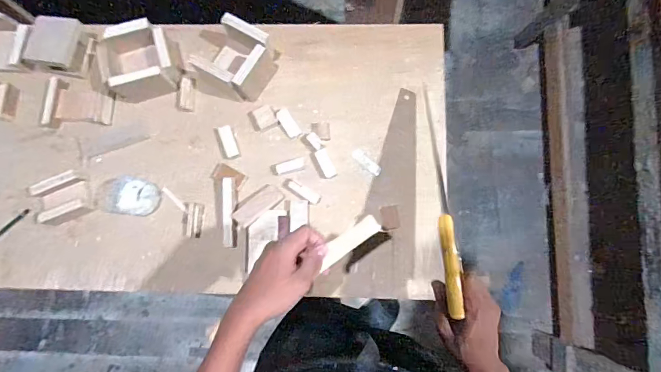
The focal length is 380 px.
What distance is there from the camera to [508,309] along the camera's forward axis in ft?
4.54

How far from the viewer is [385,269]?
0.67 metres

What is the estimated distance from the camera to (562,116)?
4.187ft

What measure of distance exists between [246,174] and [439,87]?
0.40 metres

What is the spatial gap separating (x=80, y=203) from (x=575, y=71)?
5.328 ft

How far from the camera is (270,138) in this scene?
706 millimetres

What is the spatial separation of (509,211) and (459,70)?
58.4 cm

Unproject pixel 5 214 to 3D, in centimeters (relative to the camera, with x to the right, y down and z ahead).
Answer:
(-60.7, 5.2, 70.1)

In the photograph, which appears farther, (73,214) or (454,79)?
(454,79)

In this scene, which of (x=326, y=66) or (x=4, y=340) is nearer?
(x=326, y=66)

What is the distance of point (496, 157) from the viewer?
56.85 inches

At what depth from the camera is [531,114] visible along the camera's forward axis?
56.82 inches

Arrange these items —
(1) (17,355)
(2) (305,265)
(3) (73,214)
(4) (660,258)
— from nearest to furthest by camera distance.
1. (2) (305,265)
2. (3) (73,214)
3. (4) (660,258)
4. (1) (17,355)

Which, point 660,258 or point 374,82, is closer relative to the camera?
point 374,82

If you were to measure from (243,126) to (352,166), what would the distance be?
218 mm

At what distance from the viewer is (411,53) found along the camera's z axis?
0.73m

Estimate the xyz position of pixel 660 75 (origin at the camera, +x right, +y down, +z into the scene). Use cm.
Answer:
(72.2, -24.3, 82.2)

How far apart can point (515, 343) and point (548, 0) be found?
1285mm

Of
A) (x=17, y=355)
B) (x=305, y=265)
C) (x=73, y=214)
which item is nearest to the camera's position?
(x=305, y=265)

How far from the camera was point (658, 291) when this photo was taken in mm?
817

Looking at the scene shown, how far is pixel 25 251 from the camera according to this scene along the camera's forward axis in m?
0.68

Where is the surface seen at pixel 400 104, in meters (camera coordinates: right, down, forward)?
(0.133, -0.155, 0.717)

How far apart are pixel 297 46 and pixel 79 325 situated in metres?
1.30
